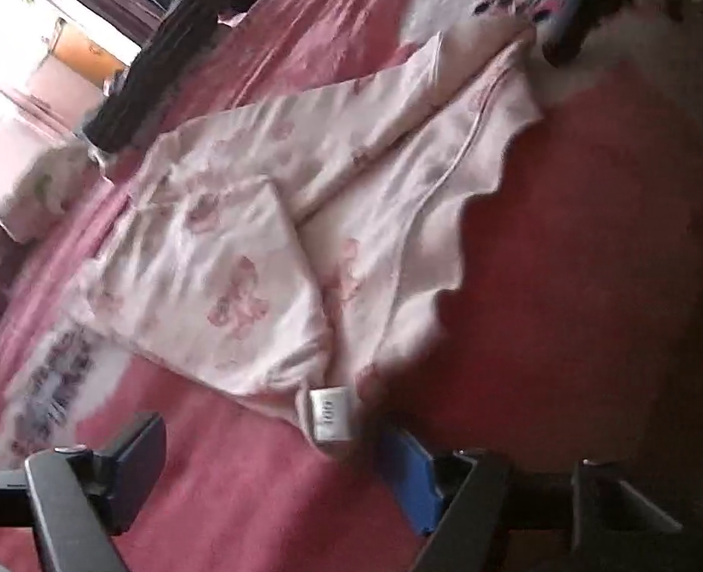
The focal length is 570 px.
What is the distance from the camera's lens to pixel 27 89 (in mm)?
3013

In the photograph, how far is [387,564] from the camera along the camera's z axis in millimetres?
126

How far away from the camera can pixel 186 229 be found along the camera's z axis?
307 millimetres

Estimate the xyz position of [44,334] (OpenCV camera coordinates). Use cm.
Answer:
(-26.3, 4.2, 43.4)

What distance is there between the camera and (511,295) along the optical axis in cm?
15.2

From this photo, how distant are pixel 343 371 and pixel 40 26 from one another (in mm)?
3540

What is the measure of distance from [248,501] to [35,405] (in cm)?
27.2

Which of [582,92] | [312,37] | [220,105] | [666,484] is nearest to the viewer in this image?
[666,484]

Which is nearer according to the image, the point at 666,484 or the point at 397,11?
the point at 666,484

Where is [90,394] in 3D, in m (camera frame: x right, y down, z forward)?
(-0.152, 0.064, 0.302)

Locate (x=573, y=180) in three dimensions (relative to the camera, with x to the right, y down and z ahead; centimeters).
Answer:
(6.8, -3.1, 16.0)

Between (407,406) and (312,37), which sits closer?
(407,406)

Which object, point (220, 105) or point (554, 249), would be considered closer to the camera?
point (554, 249)

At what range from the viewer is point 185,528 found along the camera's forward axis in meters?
0.184

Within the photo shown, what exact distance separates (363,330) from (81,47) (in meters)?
3.409

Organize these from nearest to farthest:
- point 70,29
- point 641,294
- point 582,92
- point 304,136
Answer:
point 641,294 → point 582,92 → point 304,136 → point 70,29

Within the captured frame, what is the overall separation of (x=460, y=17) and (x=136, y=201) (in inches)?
11.23

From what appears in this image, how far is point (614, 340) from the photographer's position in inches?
5.06

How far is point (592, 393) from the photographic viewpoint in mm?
125

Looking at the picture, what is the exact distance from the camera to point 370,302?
17.7 centimetres

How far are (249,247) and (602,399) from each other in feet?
0.578

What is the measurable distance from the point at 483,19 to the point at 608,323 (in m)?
0.136

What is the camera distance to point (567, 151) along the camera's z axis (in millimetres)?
166
